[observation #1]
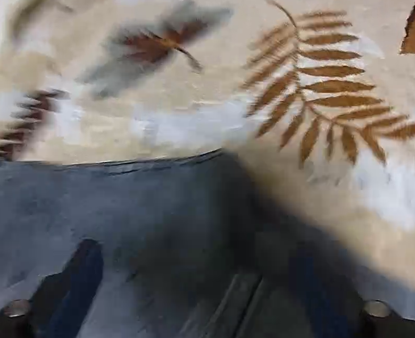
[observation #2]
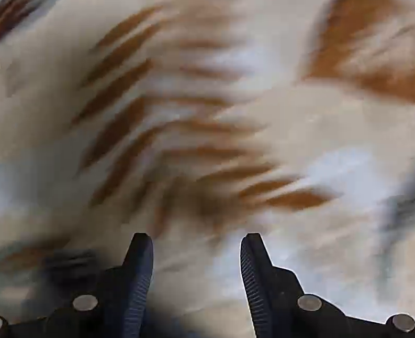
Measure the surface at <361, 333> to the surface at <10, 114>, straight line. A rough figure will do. 8in
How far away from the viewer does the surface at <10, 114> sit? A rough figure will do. 6in
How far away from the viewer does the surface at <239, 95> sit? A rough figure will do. 7in
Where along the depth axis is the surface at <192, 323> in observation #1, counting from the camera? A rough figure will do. 7in
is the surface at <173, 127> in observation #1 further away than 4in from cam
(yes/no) Yes
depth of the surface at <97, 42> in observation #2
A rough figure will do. 7in
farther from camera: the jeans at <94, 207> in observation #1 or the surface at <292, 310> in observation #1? The jeans at <94, 207> in observation #1
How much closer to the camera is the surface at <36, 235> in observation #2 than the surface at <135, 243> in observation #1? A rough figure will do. 2in
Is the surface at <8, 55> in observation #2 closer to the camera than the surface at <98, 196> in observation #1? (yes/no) Yes
